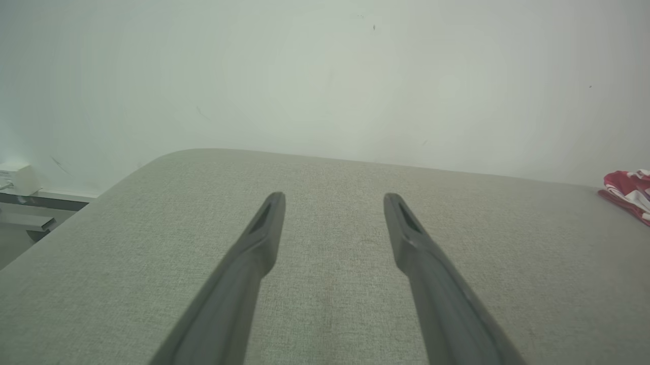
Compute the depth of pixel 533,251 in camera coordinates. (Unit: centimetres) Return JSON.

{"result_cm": 28.4}

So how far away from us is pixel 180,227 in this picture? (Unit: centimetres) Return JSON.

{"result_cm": 27.5}

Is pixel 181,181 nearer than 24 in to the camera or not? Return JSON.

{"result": true}

